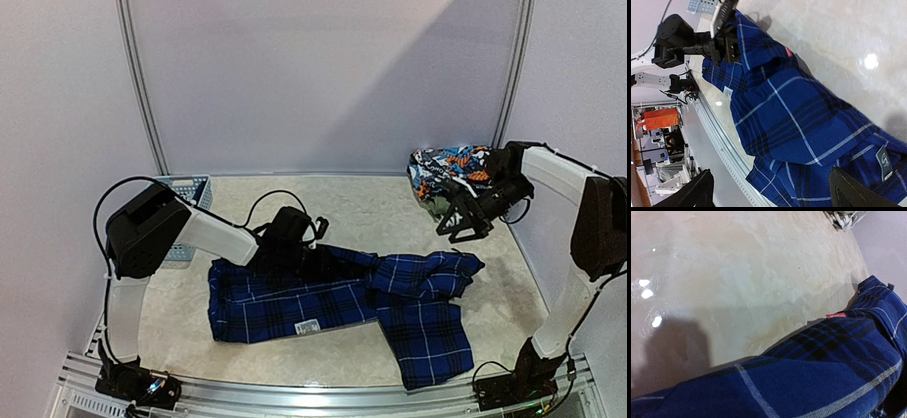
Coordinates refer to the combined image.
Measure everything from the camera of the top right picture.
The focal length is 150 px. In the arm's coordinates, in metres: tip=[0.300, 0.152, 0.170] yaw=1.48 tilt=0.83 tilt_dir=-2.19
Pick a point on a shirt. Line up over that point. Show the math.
Shirt: at (795, 112)
Spot straight below the gripper: (812, 153)
Gap right in the image ≈ -0.035 m
Gap up in the image ≈ 0.037 m
Image right, in the arm's axes = (cos(yaw), sin(yaw)) = (cos(1.48), sin(1.48)) = (0.091, 0.996)
Image up, in the arm's axes = (-sin(yaw), cos(yaw)) = (-0.996, 0.091)
Move = gap right × image right + gap up × image up = -0.035 × (0.091, 0.996) + 0.037 × (-0.996, 0.091) = (-0.040, -0.031) m
Goal = tip + move = (0.300, 0.152) + (-0.040, -0.031) = (0.260, 0.121) m
Length of the move = √((-0.040)² + (-0.031)²) = 0.051 m
Lined up before moving (within 0.02 m)? 0.051 ≥ 0.02, so no
